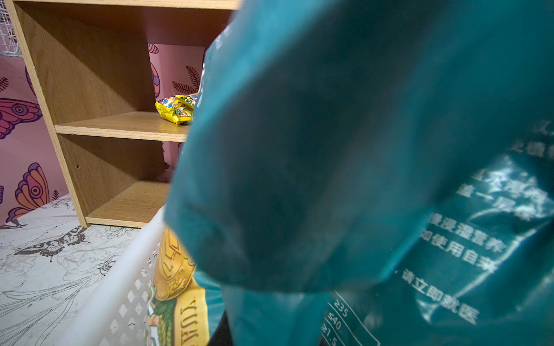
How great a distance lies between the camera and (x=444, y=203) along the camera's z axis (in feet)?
0.257

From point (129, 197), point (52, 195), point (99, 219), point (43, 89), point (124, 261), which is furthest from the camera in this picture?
point (52, 195)

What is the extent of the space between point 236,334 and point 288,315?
1.7 centimetres

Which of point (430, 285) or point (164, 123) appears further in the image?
point (164, 123)

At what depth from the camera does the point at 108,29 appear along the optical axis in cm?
35.6

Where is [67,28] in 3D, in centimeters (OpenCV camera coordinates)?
(-30.3, -20.1, 29.2)

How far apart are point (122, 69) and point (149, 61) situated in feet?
0.333

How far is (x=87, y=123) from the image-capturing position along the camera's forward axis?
0.313 m

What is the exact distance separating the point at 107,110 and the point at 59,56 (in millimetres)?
102

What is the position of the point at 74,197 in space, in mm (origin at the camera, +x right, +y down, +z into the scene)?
(-332, 44, 331)

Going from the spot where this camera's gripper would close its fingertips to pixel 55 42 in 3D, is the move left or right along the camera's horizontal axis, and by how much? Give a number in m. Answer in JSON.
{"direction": "left", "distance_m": 0.306}

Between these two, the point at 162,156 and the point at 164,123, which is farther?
the point at 162,156

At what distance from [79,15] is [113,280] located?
36.5cm

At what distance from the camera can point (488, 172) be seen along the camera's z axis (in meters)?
0.072

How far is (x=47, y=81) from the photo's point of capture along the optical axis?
271mm

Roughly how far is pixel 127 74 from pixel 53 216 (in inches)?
11.59

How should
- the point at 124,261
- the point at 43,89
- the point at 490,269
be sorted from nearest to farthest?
1. the point at 490,269
2. the point at 124,261
3. the point at 43,89

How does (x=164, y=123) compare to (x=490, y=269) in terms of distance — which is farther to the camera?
(x=164, y=123)

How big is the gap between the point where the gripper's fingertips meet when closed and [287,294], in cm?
2.6

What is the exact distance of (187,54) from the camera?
0.508 m

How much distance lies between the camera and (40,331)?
8.10 inches

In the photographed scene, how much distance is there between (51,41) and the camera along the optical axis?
0.273 meters

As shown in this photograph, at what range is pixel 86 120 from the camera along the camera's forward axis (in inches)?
13.03

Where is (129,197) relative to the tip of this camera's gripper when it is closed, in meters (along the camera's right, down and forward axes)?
(-0.288, 0.003, 0.306)

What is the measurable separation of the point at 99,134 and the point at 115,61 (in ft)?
0.578

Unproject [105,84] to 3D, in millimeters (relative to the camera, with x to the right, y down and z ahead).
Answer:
(-305, -150, 363)

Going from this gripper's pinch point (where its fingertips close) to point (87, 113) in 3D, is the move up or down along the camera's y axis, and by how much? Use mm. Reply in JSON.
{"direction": "up", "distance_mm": 141}
